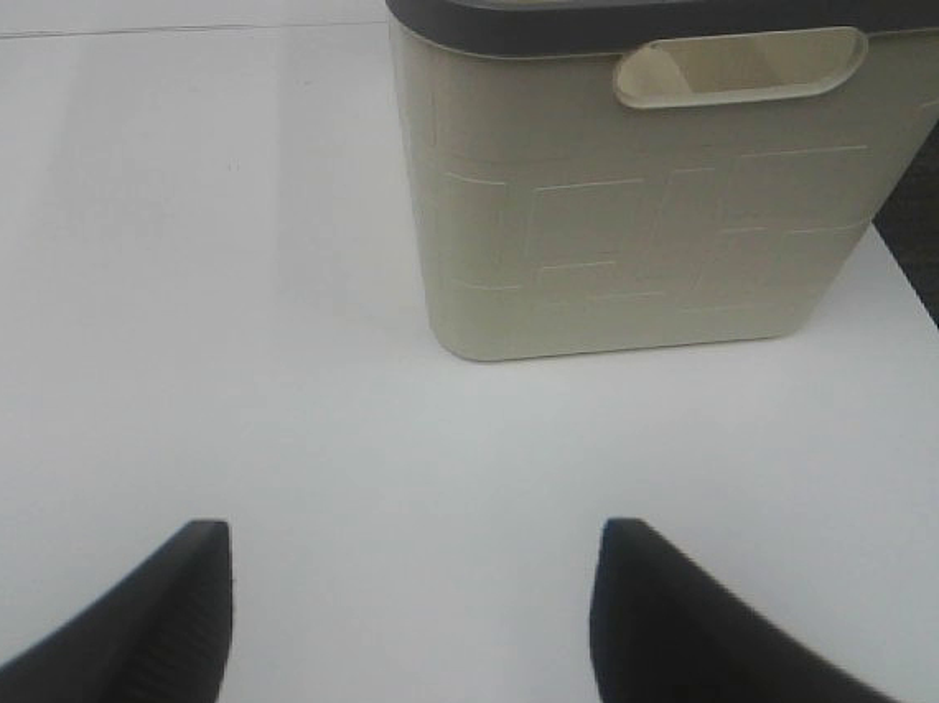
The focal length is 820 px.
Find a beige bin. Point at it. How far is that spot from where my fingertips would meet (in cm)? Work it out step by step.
Where the fingertips would meet: at (413, 580), depth ≈ 12.0 cm
Beige bin: at (643, 214), depth ≈ 37.5 cm
Forward = object depth − fingertip depth = 37.5 − 12.0 = 25.5 cm
Right of the fingertips ≈ 10.5 cm
Down from the fingertips ≈ -10.0 cm
Distance = √(forward² + right² + down²) = √(25.5² + 10.5² + (-10.0)²) = 29.3 cm
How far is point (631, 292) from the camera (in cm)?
42.2
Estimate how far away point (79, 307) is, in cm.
49.5
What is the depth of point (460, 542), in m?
0.399
